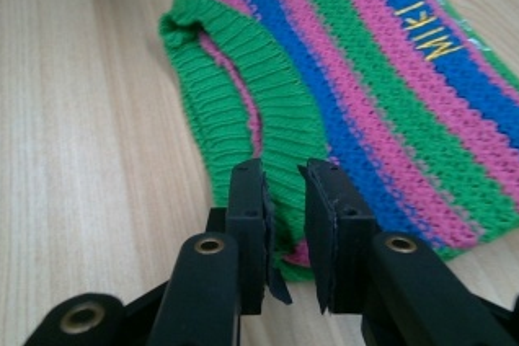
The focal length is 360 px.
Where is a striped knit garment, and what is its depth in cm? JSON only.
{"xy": [337, 69], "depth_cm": 14.0}
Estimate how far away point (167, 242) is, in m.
0.122
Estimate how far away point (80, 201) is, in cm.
12.6
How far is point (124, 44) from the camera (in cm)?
16.3
